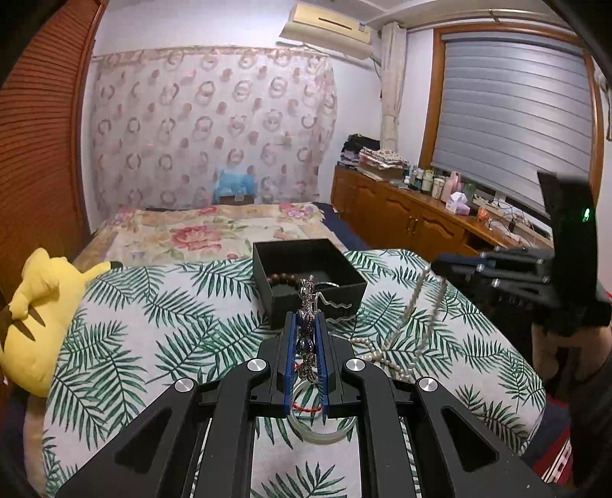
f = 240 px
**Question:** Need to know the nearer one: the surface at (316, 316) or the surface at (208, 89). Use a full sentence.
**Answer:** For the surface at (316, 316) versus the surface at (208, 89), closer to the camera is the surface at (316, 316).

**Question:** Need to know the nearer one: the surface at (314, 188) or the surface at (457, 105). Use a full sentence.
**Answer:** For the surface at (314, 188) versus the surface at (457, 105), closer to the camera is the surface at (457, 105).

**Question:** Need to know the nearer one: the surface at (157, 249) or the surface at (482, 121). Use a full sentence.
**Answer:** For the surface at (157, 249) versus the surface at (482, 121), closer to the camera is the surface at (157, 249).

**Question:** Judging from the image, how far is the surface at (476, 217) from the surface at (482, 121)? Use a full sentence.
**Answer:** Between the surface at (476, 217) and the surface at (482, 121), the distance is 0.80 metres.

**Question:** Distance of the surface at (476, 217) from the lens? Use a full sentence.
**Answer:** The z-distance from the camera to the surface at (476, 217) is 1.24 metres.

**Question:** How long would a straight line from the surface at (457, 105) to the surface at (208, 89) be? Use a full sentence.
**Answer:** Between the surface at (457, 105) and the surface at (208, 89), the distance is 2.07 metres.

